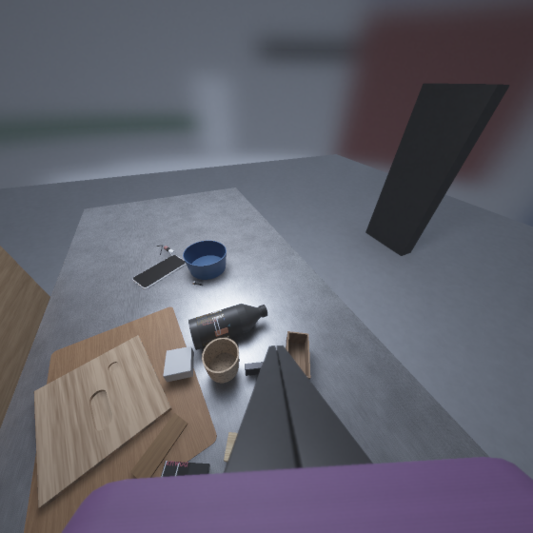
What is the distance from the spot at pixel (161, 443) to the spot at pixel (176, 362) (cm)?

12 cm

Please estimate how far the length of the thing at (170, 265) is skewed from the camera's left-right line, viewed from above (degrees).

54 deg

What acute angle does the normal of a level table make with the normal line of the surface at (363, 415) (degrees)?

0 deg

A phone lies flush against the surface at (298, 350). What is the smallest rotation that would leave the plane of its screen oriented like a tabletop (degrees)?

0 deg

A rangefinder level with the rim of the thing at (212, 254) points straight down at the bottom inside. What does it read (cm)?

6 cm

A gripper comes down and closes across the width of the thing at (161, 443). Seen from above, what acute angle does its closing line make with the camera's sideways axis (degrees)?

27 deg

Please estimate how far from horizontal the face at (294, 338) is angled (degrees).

88 deg

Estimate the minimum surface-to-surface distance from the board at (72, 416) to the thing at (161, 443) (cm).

1 cm

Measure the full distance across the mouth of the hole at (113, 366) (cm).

2 cm

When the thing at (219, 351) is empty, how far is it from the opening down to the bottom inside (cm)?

5 cm

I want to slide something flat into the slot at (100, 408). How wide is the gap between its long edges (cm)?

3 cm

